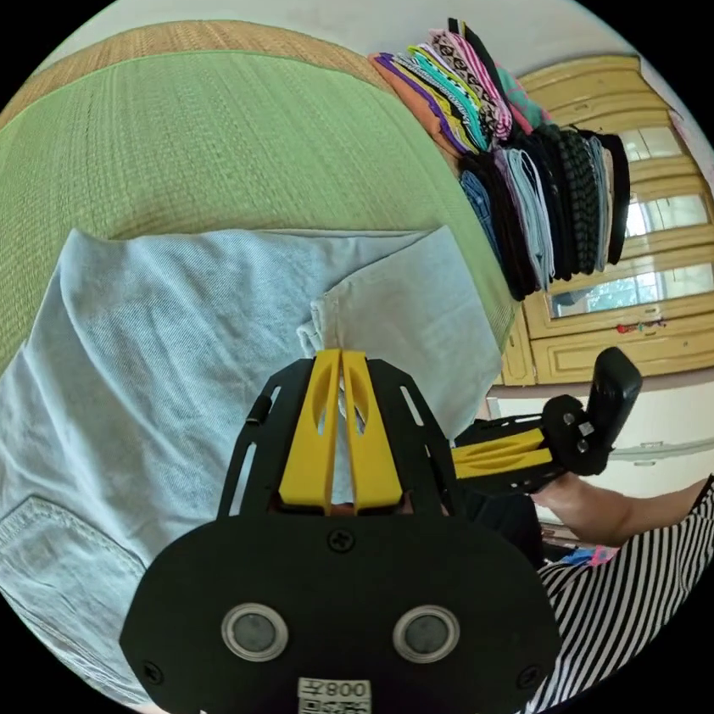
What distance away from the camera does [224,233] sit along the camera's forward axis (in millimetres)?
122

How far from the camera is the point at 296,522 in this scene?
49 millimetres

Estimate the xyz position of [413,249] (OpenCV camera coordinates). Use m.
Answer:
(0.059, -0.111, 0.231)

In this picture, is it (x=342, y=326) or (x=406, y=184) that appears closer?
(x=342, y=326)

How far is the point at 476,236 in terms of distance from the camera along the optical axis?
39.6 cm

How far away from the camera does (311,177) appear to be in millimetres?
176

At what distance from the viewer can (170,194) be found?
0.103 meters

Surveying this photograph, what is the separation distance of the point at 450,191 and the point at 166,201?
446 mm

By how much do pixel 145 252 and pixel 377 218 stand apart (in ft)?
0.676

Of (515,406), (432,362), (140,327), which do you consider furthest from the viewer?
(515,406)

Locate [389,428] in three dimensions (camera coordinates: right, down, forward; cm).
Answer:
(1.2, 2.5, 8.1)

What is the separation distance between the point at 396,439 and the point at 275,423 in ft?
0.140

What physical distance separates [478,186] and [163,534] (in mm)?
681

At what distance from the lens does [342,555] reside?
0.043 meters

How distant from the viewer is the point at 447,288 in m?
0.256

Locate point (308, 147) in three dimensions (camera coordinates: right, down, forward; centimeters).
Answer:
(-4.4, -20.3, 17.6)

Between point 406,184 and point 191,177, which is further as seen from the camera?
point 406,184

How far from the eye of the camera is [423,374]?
22.6 centimetres

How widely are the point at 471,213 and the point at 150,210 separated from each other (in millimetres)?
530

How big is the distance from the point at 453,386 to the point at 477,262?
25.3cm

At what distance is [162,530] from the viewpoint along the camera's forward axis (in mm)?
91

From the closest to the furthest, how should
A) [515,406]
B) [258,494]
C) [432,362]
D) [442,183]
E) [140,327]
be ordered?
1. [258,494]
2. [140,327]
3. [432,362]
4. [442,183]
5. [515,406]
